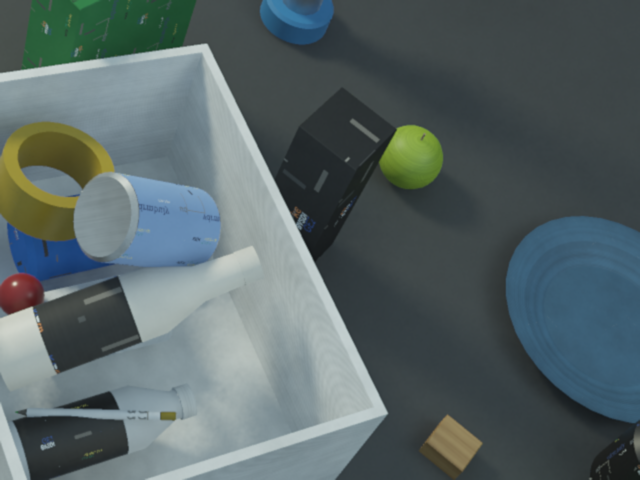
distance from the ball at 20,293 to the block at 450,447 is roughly 43.0 cm
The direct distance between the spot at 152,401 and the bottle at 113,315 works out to 9.7 cm.
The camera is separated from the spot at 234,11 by 142.8 cm.
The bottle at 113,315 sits 100.1 cm from the camera.
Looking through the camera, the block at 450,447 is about 116.8 cm away.
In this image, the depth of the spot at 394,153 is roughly 131.4 cm.
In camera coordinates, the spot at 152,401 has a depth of 105.3 cm.
